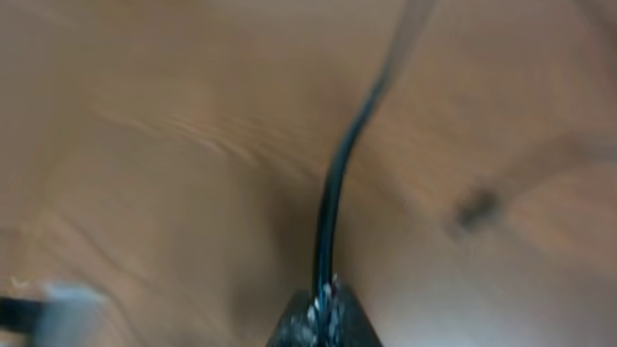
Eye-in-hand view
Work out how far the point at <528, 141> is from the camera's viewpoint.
27.7 cm.
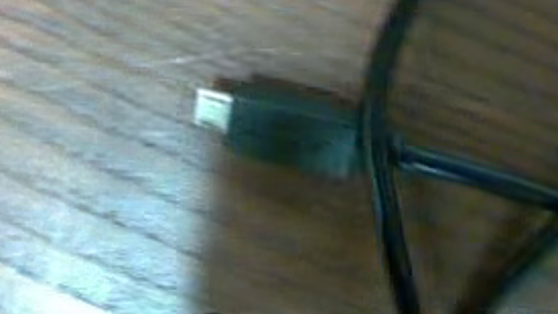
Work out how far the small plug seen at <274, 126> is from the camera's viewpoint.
11.2 cm.
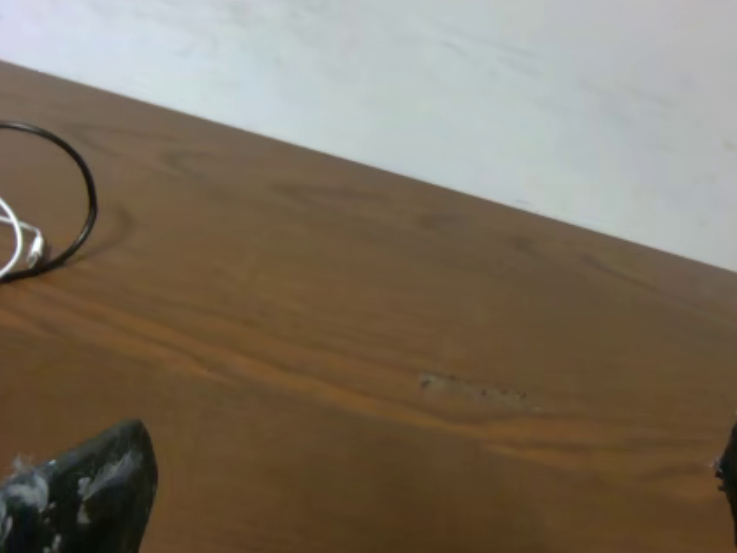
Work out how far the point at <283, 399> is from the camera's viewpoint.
31.9 cm.
